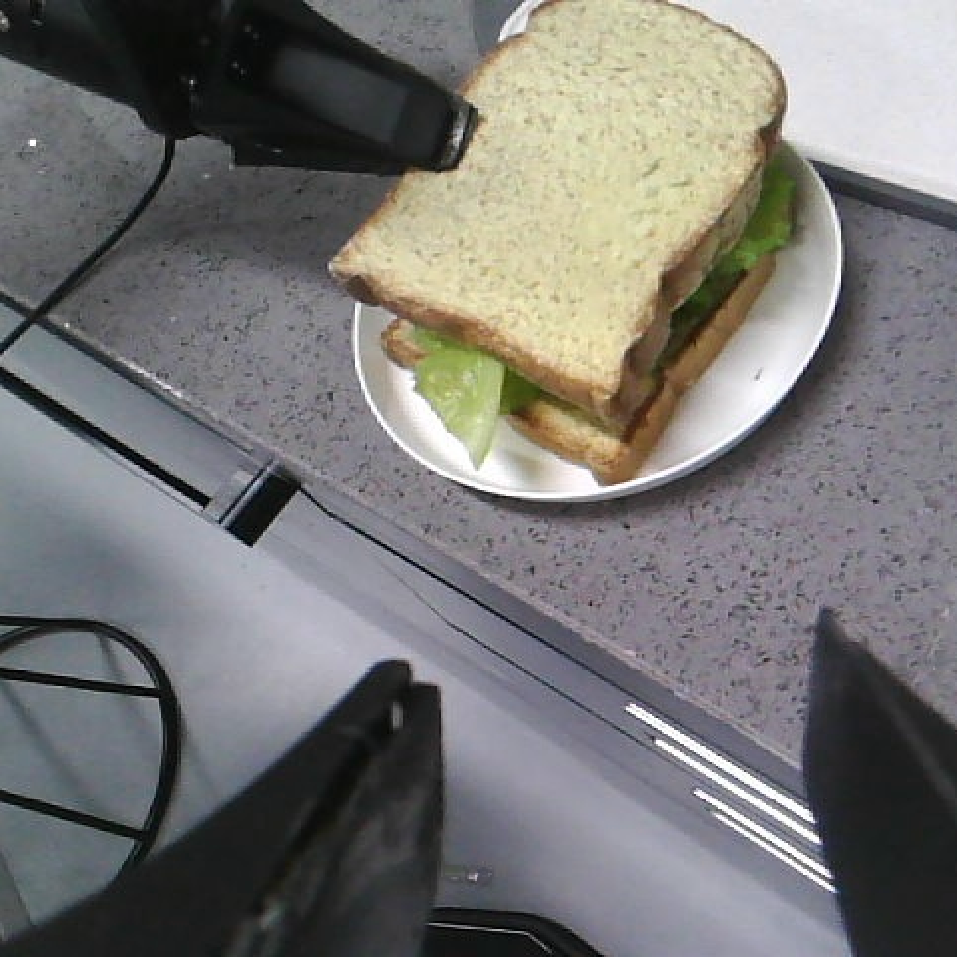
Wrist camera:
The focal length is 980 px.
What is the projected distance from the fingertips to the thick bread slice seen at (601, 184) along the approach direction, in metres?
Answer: Something like 0.227 metres.
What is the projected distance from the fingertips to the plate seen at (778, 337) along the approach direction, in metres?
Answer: Something like 0.238 metres.
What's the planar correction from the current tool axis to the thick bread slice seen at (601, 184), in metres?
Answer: Move the gripper 0.004 metres to the left and 0.042 metres up.
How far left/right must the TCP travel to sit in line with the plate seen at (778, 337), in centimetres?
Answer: Close to 5.8 centimetres to the right.
